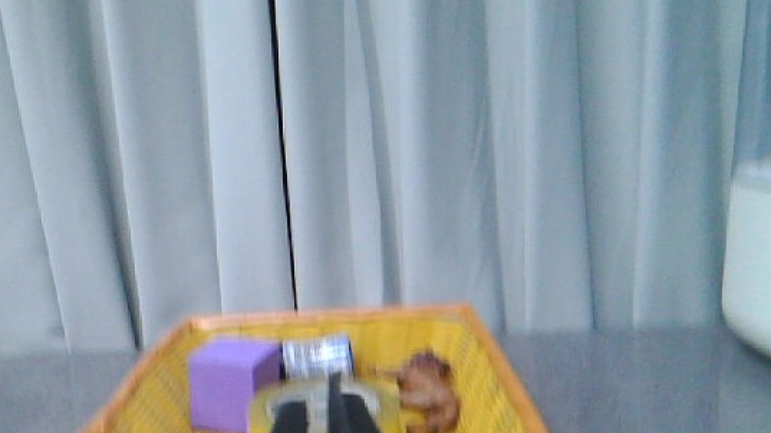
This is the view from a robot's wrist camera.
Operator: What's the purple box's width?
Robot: About 59 mm.
